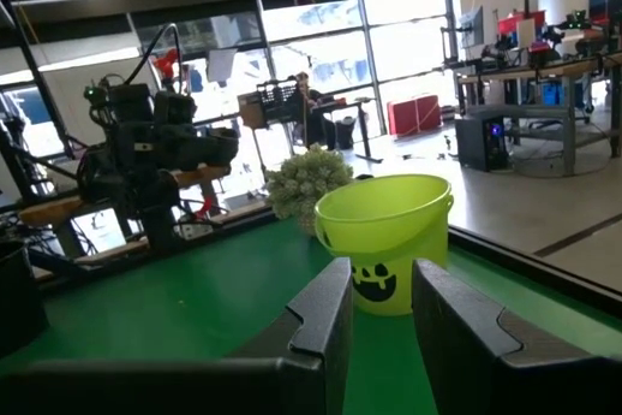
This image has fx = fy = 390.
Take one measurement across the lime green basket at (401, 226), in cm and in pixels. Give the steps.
True size ≈ 14.6 cm
Opposite edges: (384, 177), (384, 314)
Size in pixels = 314 - 177 = 137 px
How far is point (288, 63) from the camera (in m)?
3.57
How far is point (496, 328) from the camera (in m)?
0.07
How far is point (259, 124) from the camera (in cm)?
330.9
